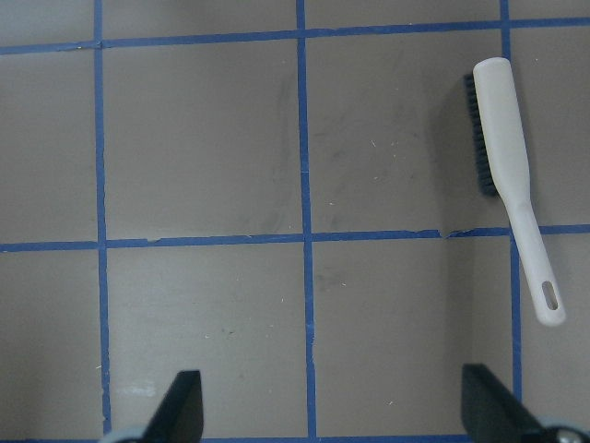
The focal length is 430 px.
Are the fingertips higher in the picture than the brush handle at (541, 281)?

No.

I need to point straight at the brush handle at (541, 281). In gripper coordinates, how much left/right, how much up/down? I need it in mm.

In the tool frame, pointing the fingers straight at the brush handle at (541, 281) calls for a shift of 220 mm right and 24 mm down.

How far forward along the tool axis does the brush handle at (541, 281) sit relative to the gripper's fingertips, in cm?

Approximately 24.9 cm.

